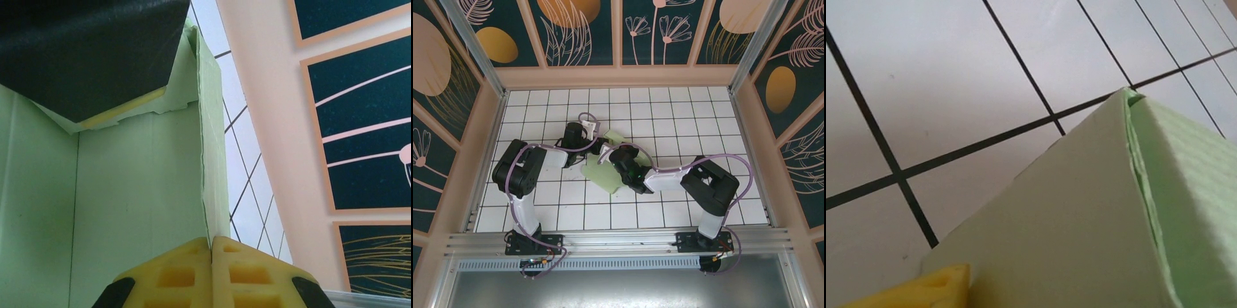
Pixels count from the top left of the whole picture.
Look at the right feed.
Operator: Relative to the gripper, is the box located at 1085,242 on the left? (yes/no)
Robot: no
